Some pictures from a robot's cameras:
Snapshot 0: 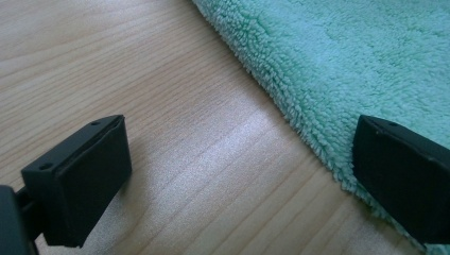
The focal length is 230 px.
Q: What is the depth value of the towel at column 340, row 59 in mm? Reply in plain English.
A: Roughly 108 mm.
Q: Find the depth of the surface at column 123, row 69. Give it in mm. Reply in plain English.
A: Its depth is about 115 mm.
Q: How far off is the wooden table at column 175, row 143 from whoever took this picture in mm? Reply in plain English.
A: Close to 101 mm.
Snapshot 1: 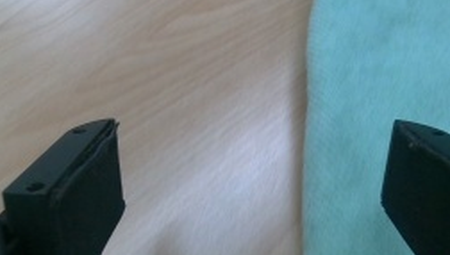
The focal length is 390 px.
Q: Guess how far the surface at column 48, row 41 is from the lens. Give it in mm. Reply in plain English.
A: Around 181 mm.
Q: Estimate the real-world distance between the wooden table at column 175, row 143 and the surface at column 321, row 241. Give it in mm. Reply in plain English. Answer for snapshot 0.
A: It comes to 70 mm.
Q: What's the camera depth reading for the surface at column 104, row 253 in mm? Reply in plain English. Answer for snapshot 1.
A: The camera is 133 mm from the surface at column 104, row 253.
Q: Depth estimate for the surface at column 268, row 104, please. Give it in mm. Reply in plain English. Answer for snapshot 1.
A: Maybe 164 mm.
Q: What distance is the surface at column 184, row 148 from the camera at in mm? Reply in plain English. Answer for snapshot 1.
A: Roughly 154 mm.
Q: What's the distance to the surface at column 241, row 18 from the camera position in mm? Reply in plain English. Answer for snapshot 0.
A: Estimated at 102 mm.
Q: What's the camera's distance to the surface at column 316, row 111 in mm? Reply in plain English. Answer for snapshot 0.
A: I'd estimate 92 mm.
